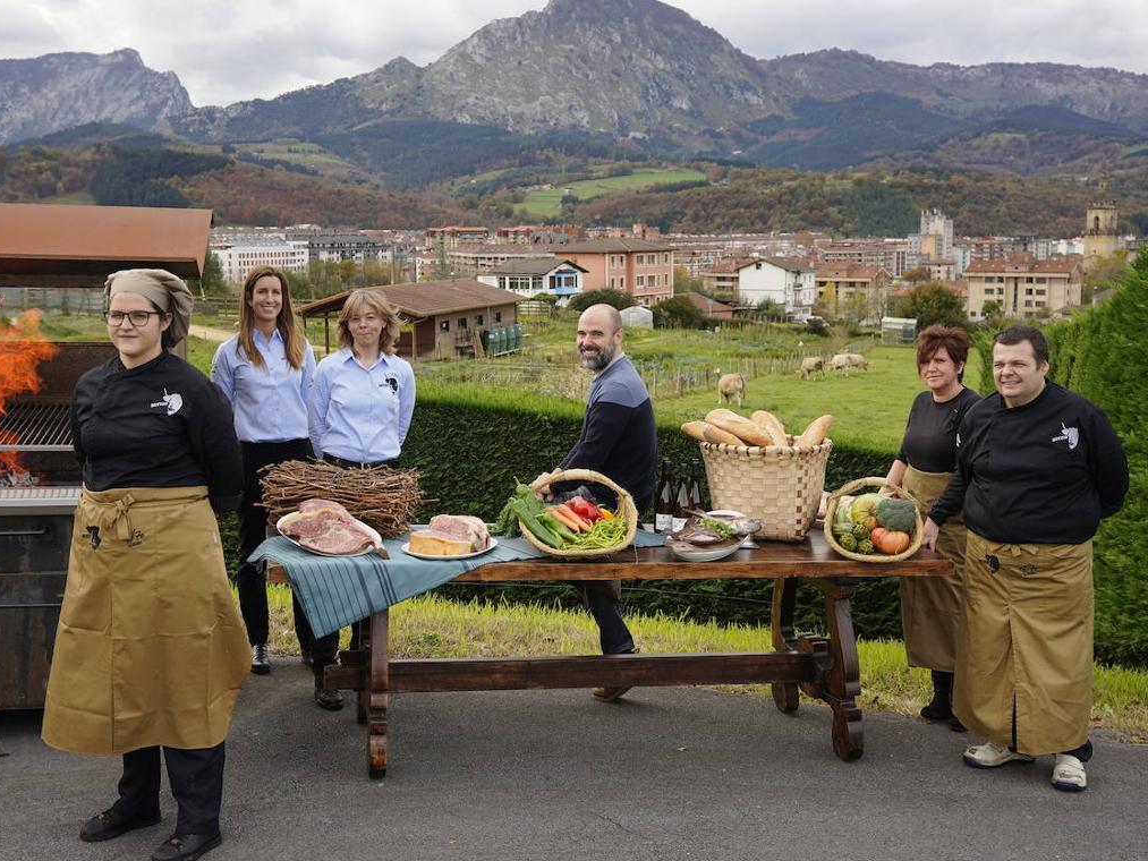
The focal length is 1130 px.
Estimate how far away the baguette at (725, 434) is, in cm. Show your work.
Edges: (706, 426), (745, 444)
Real size ≈ 17.8 cm
Apparent size = √((745 − 706)² + (444 − 426)²) = 43 px
Distance = focal length × real size / apparent size = 1130 × 17.8 / 43 = 467.8 cm
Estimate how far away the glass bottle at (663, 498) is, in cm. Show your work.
Edges: (668, 458), (661, 530)
Real size ≈ 32.5 cm
Apparent size = √((668 − 661)² + (530 − 458)²) = 72 px
Distance = focal length × real size / apparent size = 1130 × 32.5 / 72 = 510.1 cm
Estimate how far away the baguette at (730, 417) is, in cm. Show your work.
Edges: (714, 408), (749, 423)
Real size ≈ 15.9 cm
Apparent size = √((749 − 714)² + (423 − 408)²) = 38 px
Distance = focal length × real size / apparent size = 1130 × 15.9 / 38 = 472.8 cm
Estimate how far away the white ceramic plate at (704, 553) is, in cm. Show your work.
Edges: (665, 546), (741, 547)
Real size ≈ 28.8 cm
Apparent size = √((741 − 665)² + (547 − 546)²) = 76 px
Distance = focal length × real size / apparent size = 1130 × 28.8 / 76 = 428.2 cm
